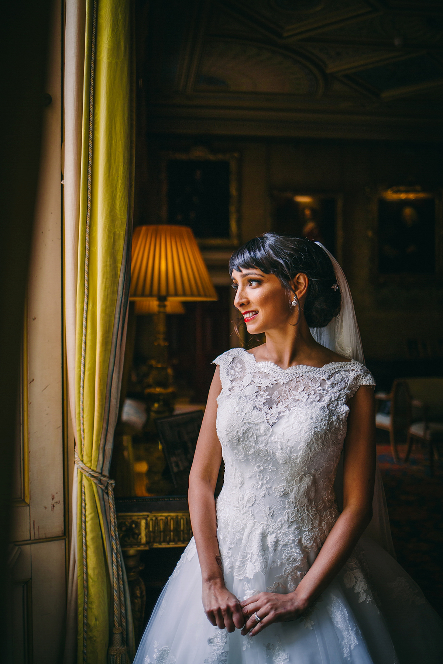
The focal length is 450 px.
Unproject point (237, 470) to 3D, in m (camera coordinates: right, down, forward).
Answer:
(0.05, 0.42, 1.37)

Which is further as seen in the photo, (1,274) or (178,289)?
(178,289)

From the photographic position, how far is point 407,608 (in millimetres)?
1361

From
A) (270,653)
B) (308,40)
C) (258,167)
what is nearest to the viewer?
(270,653)

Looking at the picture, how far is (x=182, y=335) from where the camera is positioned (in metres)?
8.27

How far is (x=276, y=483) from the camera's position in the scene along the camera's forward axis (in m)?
1.32

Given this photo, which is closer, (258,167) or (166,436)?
(166,436)

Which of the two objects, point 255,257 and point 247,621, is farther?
point 255,257

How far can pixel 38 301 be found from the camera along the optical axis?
1583 mm

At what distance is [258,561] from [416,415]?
528 cm

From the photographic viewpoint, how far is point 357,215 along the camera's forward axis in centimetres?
836

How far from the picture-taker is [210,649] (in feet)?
3.91

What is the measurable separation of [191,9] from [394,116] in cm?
422

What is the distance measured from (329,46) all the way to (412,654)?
655 cm

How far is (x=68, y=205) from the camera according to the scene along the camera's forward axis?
1.53 metres

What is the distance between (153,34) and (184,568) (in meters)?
5.76

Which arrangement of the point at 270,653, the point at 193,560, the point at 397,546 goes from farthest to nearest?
the point at 397,546
the point at 193,560
the point at 270,653

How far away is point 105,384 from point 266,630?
87 cm

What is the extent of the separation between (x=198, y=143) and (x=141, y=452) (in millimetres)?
6631

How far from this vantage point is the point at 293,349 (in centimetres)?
148

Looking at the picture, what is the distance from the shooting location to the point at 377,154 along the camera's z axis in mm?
8352

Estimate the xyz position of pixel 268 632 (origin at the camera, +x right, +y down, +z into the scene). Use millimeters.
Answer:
(125, 792, 1188)

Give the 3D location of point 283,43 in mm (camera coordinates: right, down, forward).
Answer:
(788, -3654, 5703)
